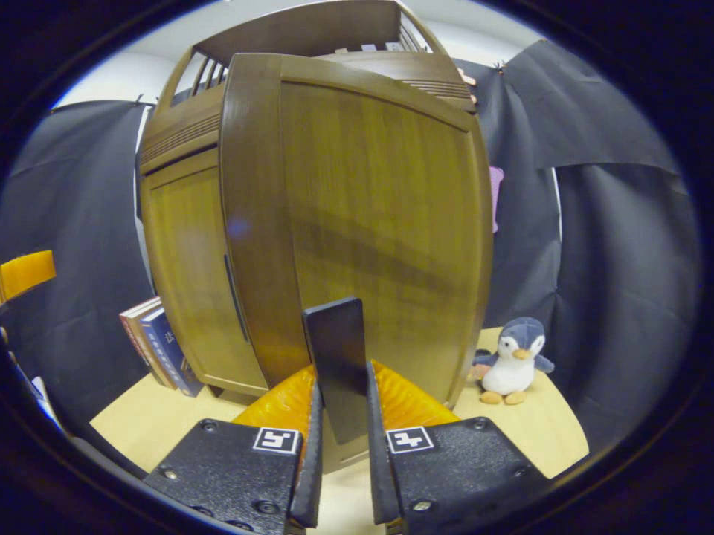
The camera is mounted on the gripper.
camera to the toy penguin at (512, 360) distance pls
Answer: Somewhere near 38.0 centimetres.
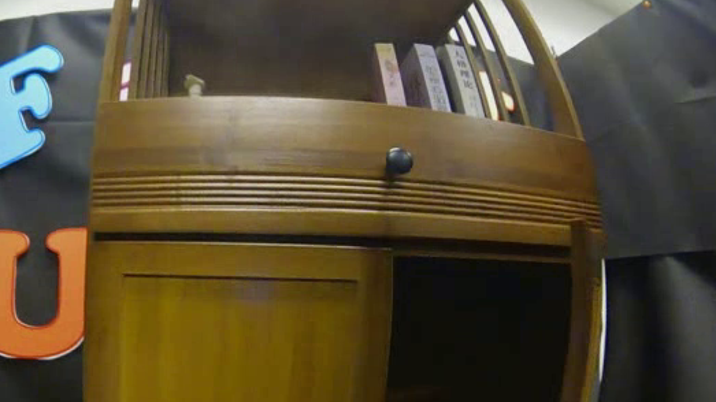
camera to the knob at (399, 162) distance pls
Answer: Somewhere near 40.2 centimetres.
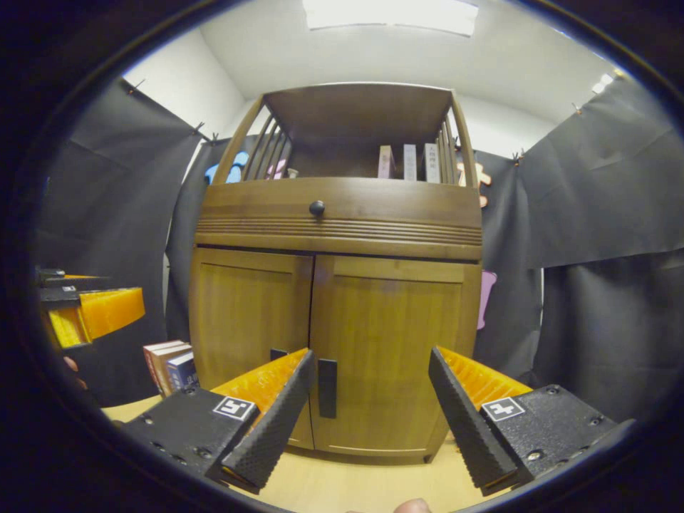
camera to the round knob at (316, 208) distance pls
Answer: Somewhere near 36.4 centimetres.
